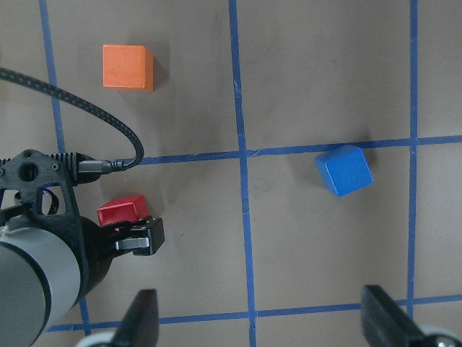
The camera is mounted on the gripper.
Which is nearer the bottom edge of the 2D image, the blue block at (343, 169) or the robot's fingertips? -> the robot's fingertips
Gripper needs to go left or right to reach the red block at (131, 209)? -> left
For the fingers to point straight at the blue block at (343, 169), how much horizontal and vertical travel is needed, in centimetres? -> right: 13 cm and up: 4 cm
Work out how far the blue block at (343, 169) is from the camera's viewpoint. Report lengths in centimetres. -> 42 cm
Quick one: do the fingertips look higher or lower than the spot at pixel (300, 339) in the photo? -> higher
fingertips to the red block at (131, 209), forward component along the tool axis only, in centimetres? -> 26 cm
